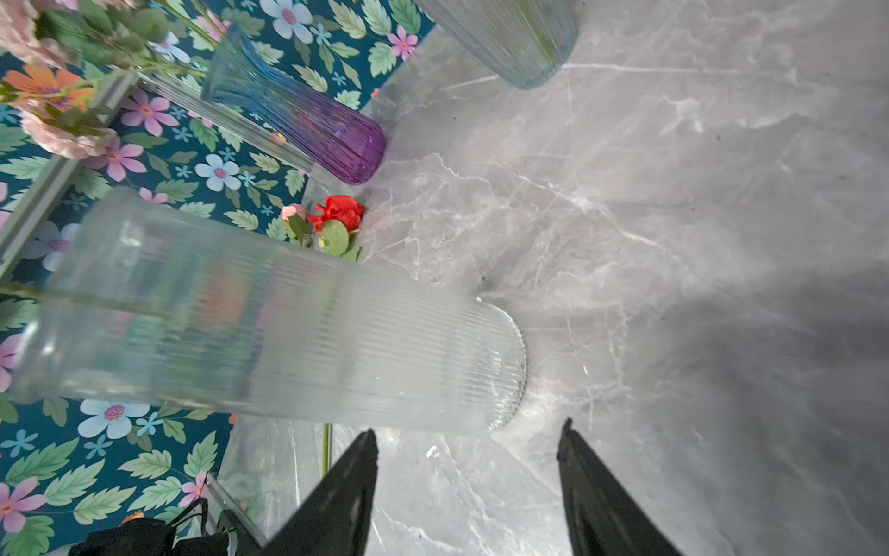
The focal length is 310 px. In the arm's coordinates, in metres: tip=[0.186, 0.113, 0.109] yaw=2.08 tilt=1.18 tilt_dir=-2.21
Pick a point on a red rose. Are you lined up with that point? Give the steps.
Red rose: pixel (344, 209)
Going straight down, the gripper lands at: (605, 452)
Error right in the picture: about -0.301 m
Error up in the picture: about 0.304 m
Picture right, in the arm's axes = (cos(yaw), sin(yaw)) = (cos(2.08), sin(2.08)) = (-0.487, 0.873)
Picture up, in the arm's axes = (-sin(yaw), cos(yaw)) = (-0.873, -0.487)
Move = error right * picture right + error up * picture up = -0.301 * (-0.487, 0.873) + 0.304 * (-0.873, -0.487) = (-0.119, -0.411) m
New position = tip + move = (0.186, 0.113) + (-0.119, -0.411) = (0.067, -0.298) m
Distance to move = sqrt((-0.119)^2 + (-0.411)^2) = 0.428 m
Lined up (within 0.02 m)? 0.428 >= 0.02, so no
